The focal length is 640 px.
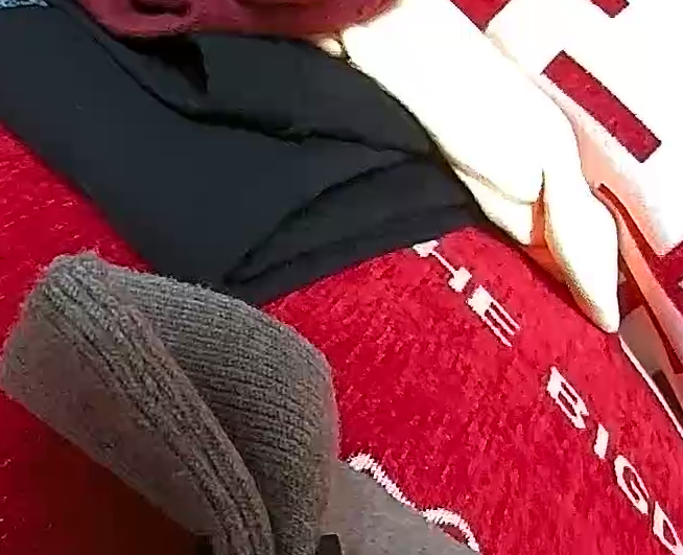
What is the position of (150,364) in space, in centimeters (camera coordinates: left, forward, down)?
(2.8, 9.2, 1.2)

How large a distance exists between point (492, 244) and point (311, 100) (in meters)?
0.149

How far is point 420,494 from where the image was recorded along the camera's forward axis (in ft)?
0.596

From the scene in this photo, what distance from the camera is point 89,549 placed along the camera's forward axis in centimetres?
11.8

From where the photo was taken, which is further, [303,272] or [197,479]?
[303,272]

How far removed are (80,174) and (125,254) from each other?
0.093ft

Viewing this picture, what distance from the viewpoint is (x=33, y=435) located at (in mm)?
128

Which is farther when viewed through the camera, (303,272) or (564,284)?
(564,284)

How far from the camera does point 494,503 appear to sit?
19.8cm

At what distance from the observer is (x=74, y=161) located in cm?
17.4

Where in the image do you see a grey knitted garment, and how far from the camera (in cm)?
(189, 395), 9.3 cm

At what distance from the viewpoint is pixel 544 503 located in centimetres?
21.4

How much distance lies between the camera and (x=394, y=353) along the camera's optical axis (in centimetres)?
21.7

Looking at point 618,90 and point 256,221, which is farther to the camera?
point 618,90

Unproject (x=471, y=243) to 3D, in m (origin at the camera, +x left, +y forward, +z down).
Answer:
(-0.064, 0.312, -0.018)

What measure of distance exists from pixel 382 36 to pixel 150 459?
0.762 feet

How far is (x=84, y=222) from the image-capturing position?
173 millimetres

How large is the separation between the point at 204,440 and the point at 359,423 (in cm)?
9.8
